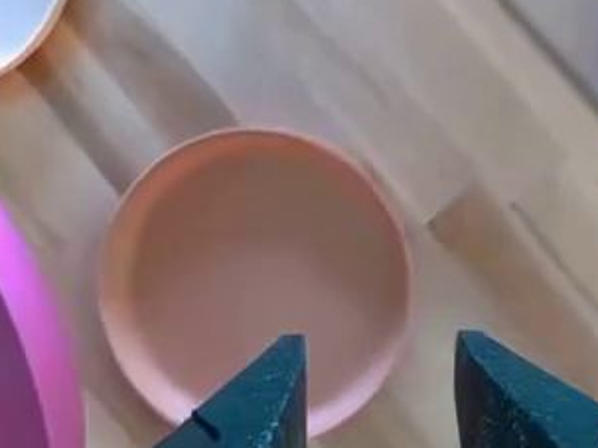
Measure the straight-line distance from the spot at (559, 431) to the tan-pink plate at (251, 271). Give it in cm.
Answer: about 32.7 cm
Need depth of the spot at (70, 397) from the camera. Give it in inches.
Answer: about 9.8 in
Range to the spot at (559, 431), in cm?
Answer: about 6.8 cm
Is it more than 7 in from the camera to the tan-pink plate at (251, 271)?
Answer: yes
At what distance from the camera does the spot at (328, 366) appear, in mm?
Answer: about 381 mm
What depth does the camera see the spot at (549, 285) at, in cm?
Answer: about 36.1 cm
